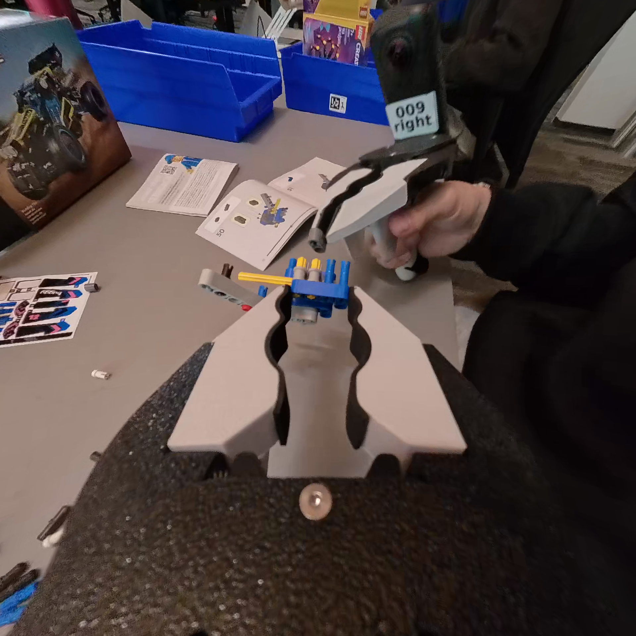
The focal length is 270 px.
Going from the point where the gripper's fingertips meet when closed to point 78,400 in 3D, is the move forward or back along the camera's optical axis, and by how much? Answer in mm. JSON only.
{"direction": "forward", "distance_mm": 40}

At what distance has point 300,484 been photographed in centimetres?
5.2

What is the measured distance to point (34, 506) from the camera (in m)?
0.156

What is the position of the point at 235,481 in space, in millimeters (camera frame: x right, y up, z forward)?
(-16, -32, 53)

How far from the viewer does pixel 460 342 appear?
283 millimetres

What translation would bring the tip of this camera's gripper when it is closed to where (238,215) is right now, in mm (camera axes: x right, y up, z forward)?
(-94, 106, 161)

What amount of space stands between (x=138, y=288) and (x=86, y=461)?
15.1cm

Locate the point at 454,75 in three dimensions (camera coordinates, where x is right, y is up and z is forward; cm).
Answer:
(38.7, 68.4, 75.4)

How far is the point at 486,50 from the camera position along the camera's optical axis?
2.298 feet

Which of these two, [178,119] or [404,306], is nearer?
[404,306]

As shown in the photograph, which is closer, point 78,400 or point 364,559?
point 364,559

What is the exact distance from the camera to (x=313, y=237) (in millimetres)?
157

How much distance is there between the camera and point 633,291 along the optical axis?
0.599ft

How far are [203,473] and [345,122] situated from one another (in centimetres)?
66.4

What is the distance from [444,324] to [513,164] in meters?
1.084

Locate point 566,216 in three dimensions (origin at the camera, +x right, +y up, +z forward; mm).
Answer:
(225, 91, 241)

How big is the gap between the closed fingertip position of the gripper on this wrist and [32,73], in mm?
381

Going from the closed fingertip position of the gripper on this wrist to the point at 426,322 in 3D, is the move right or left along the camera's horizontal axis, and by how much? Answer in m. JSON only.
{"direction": "right", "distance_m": 0.105}

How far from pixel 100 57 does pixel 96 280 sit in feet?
1.290

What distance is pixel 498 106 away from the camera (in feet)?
2.555

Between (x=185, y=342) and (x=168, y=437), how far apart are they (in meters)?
0.180

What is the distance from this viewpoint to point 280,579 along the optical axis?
41 millimetres

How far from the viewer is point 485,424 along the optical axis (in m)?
0.068

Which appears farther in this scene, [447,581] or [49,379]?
[49,379]

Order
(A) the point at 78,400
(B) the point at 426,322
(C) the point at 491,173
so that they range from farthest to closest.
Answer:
(C) the point at 491,173
(B) the point at 426,322
(A) the point at 78,400

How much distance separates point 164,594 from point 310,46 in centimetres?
83.6

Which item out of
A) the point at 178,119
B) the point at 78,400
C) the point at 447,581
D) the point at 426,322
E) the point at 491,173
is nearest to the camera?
the point at 447,581
